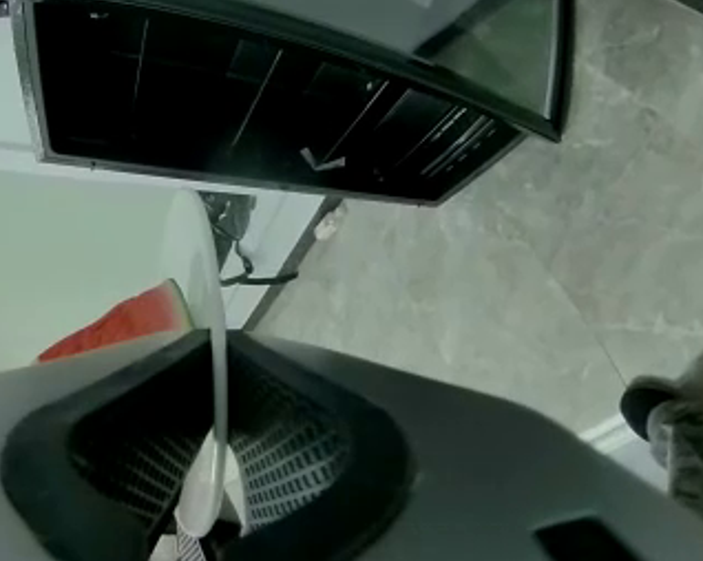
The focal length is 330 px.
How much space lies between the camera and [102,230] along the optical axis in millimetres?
1177

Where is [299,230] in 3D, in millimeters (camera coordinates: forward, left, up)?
(1523, 227, 219)

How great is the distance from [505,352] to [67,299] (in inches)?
79.96

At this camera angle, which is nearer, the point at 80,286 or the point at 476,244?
the point at 476,244

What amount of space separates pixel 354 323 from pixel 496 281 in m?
0.64

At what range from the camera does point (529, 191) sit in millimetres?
873

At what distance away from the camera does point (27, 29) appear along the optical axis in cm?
19.6

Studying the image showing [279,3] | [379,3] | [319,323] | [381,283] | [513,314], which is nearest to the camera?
[279,3]

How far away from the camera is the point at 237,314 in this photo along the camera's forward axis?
204.0 centimetres

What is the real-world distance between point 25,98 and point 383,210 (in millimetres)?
1169

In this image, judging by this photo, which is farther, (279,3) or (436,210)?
(436,210)

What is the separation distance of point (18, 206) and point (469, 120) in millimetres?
1639

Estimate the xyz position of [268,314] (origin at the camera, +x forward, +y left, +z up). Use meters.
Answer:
(2.063, 0.486, -0.220)

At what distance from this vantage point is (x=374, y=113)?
0.85 metres

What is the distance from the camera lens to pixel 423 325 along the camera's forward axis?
46.77 inches

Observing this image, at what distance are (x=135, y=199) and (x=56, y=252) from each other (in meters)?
0.56

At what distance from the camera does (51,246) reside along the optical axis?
1.13 metres

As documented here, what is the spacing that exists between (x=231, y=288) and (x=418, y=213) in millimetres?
1054

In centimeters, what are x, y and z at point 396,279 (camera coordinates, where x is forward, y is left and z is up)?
(126.9, -16.0, 0.2)

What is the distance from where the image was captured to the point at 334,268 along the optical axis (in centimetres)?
155.1

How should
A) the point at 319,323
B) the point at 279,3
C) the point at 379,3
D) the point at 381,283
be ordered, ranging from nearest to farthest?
the point at 279,3, the point at 379,3, the point at 381,283, the point at 319,323

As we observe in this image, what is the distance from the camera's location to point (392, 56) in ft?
1.33
